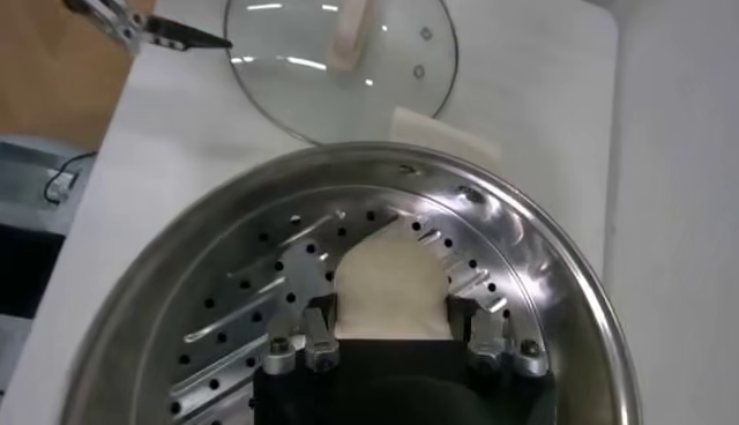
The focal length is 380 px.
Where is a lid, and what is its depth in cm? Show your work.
Location: (331, 104)
Opposite edges: (234, 71), (455, 71)
Size in the image = 455 − 234 = 221 px
Physical size ≈ 26.2 cm
Distance = focal length × physical size / size in the image = 380 × 26.2 / 221 = 45.0 cm
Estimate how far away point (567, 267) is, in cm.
22.3
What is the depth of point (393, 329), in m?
0.215
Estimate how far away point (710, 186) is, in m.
0.380
